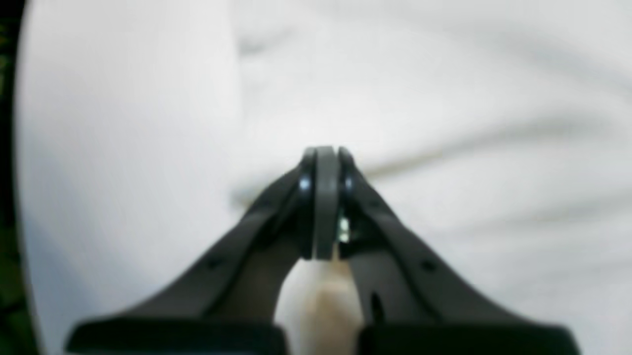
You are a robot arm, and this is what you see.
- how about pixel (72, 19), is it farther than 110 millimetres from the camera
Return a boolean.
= True
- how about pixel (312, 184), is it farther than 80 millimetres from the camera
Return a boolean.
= True
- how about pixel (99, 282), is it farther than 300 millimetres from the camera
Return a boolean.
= False
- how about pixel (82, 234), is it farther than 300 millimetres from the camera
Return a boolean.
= False
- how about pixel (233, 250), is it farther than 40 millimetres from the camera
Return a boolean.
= True
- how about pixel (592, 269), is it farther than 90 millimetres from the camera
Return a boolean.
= True
